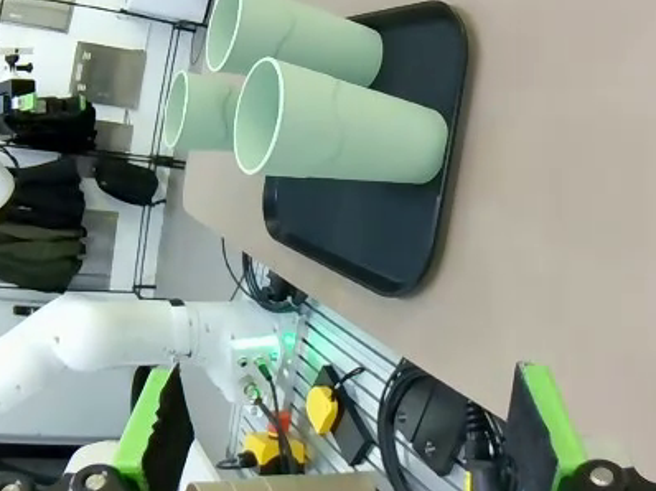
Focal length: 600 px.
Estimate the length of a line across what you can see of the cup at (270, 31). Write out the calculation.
Real span ≈ 17.1 cm
Endpoints: (209, 25), (382, 42)
Apparent span = sqrt((382 - 209)^2 + (42 - 25)^2) = 174 px
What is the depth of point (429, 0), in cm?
52.5
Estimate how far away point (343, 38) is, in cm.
55.7
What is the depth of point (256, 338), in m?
0.976
